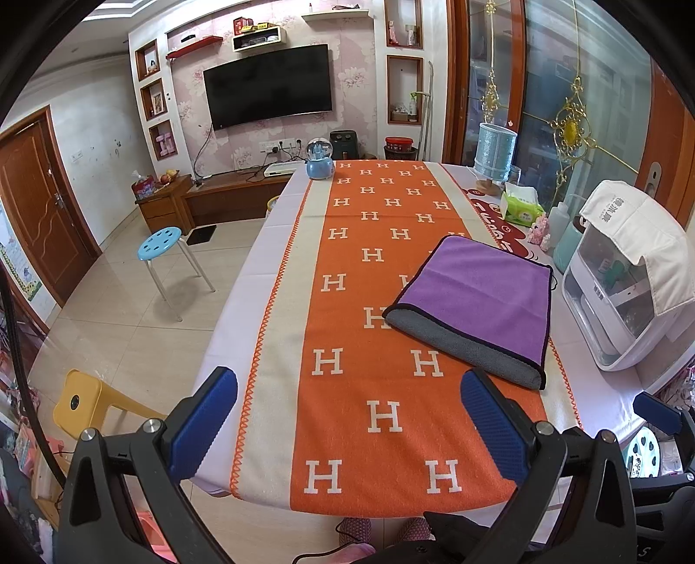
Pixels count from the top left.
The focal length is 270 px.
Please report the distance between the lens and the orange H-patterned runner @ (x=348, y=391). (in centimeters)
About 35.9 cm
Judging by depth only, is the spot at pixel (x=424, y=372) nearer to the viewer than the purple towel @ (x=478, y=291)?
Yes
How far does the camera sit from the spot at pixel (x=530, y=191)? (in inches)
About 25.3 in
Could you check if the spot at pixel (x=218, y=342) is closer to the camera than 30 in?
Yes
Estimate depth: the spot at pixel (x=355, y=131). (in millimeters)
About 2005 mm
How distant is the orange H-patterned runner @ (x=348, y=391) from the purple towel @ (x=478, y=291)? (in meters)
About 0.313 m
